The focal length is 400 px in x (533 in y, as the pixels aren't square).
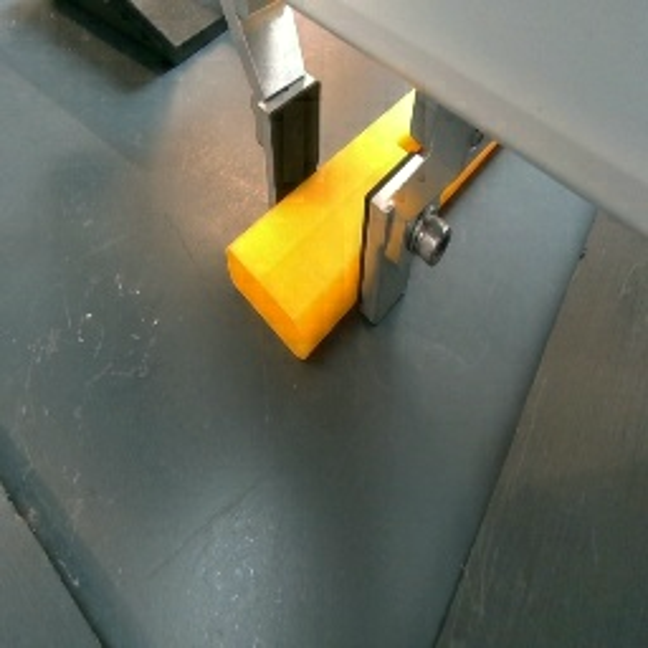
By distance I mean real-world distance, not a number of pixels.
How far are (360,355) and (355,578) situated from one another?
5.2cm

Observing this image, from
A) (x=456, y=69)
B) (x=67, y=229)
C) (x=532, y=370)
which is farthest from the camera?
(x=67, y=229)

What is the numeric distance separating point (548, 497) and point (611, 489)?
1.3cm

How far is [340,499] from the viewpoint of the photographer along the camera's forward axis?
0.364ft

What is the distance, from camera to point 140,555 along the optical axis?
10.4cm

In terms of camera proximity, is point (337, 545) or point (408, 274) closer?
point (337, 545)

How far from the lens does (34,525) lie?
10.7 centimetres

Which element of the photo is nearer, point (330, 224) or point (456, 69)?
point (456, 69)

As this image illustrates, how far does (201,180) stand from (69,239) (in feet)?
0.18

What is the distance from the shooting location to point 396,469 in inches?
4.52

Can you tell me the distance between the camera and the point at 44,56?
8.55 inches

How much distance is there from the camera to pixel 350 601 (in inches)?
3.92

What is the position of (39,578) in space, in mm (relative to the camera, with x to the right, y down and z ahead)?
(-64, 44, 91)

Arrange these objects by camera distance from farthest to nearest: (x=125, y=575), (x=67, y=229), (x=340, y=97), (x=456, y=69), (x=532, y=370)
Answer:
1. (x=340, y=97)
2. (x=67, y=229)
3. (x=532, y=370)
4. (x=125, y=575)
5. (x=456, y=69)

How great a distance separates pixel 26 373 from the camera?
12.8 centimetres

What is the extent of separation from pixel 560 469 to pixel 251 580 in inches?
3.13

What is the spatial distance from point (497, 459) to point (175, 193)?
144mm

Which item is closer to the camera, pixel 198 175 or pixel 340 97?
pixel 198 175

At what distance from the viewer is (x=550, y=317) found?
0.460 ft

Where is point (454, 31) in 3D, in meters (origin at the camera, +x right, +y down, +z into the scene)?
(0.023, -0.037, 0.066)

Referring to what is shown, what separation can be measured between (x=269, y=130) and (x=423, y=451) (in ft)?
0.31

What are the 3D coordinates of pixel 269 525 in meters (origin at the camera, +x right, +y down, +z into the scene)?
(-0.013, 0.041, 0.108)

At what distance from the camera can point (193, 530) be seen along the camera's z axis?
0.11 meters
